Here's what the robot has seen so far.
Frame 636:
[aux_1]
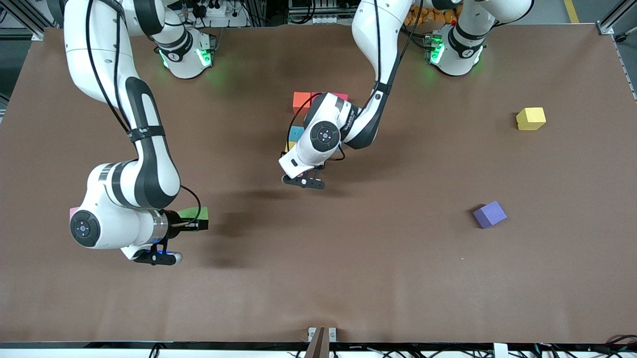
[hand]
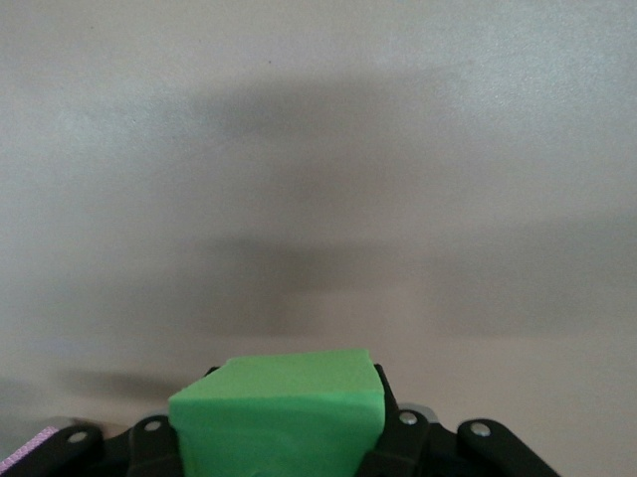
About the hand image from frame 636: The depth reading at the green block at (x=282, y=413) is 10 cm.
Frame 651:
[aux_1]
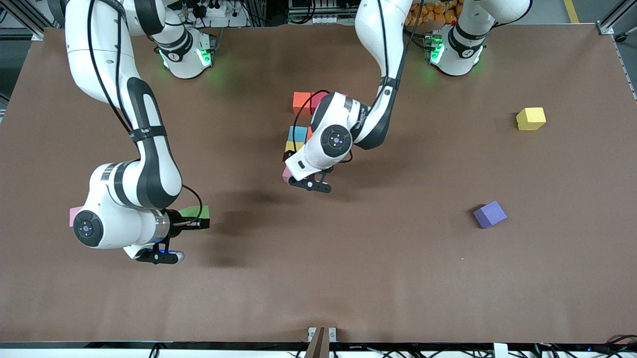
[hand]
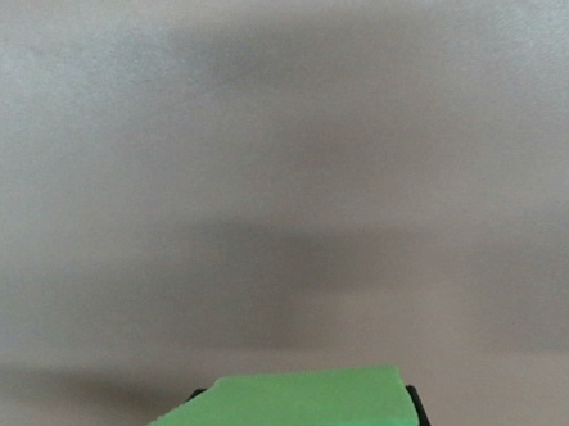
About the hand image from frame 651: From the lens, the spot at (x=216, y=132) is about 26 cm away.
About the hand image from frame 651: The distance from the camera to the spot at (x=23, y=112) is 29 cm.
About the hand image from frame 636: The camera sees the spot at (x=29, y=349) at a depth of 36 cm.
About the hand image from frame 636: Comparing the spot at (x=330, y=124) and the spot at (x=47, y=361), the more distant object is the spot at (x=47, y=361).
